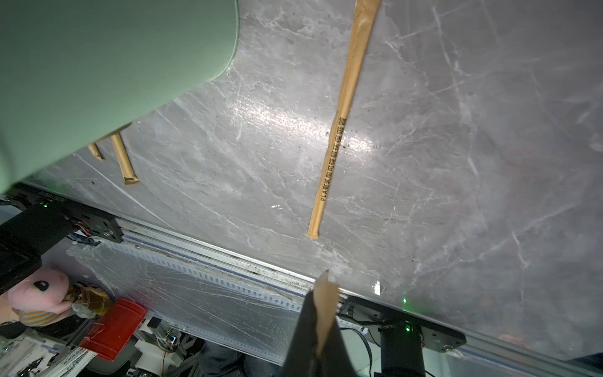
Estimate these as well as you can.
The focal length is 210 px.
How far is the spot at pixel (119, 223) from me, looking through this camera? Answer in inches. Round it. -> I'd estimate 14 inches.
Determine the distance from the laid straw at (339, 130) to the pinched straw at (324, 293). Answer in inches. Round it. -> Roughly 5 inches in a straight line.
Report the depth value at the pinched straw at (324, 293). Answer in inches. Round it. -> Roughly 3 inches.
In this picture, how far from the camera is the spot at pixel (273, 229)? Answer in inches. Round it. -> Maybe 11 inches.
